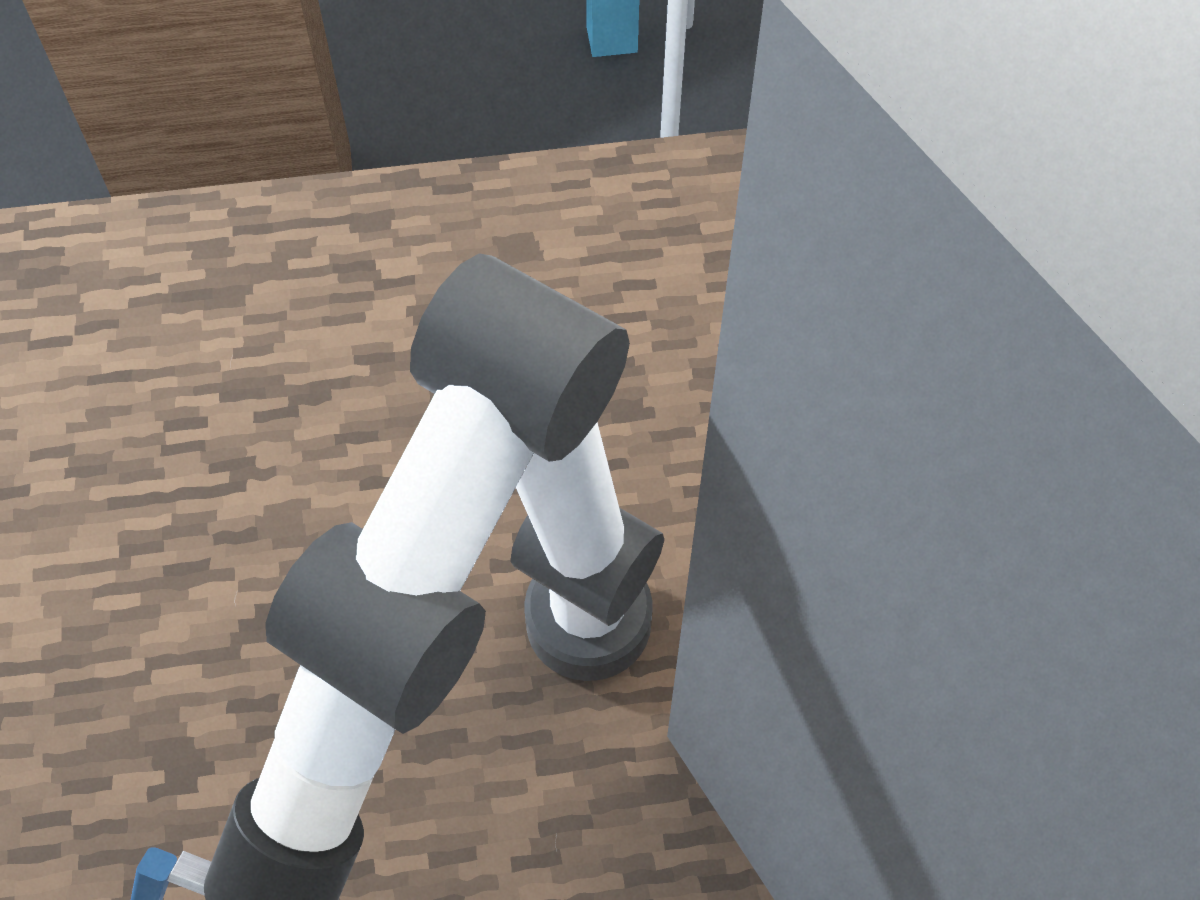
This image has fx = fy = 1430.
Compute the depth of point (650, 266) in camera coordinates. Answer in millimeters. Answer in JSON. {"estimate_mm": 1134}
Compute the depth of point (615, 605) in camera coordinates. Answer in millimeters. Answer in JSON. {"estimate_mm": 860}
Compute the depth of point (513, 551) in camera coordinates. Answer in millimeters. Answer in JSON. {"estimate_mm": 869}
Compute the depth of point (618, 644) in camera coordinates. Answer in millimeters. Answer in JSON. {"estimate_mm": 937}
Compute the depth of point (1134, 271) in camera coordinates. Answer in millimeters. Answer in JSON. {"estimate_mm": 344}
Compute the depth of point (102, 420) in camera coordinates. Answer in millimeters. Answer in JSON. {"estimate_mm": 1063}
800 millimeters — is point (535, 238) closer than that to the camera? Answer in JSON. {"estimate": false}
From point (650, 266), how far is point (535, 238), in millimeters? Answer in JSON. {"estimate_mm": 96}
